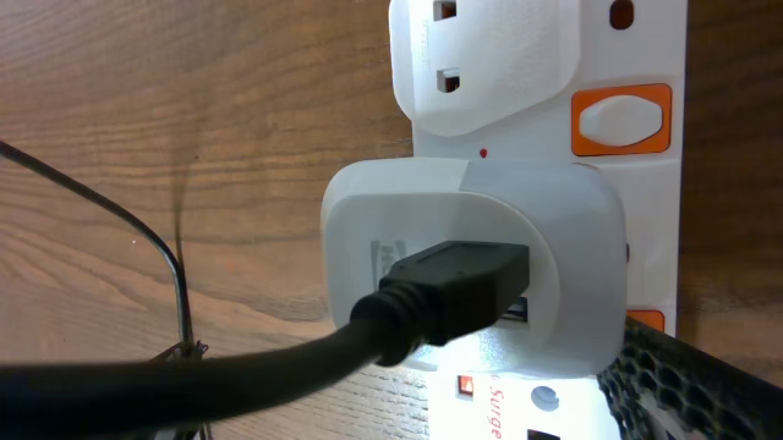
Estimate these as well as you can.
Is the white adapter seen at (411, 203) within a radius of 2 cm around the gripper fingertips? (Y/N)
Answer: N
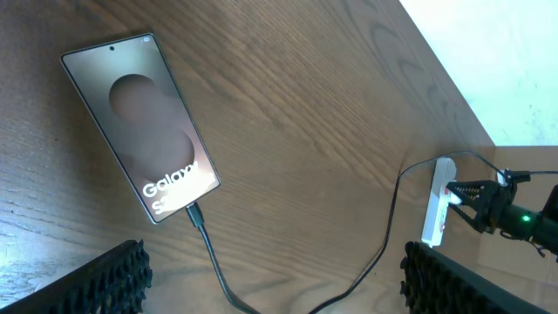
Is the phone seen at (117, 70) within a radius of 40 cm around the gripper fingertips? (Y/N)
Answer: Y
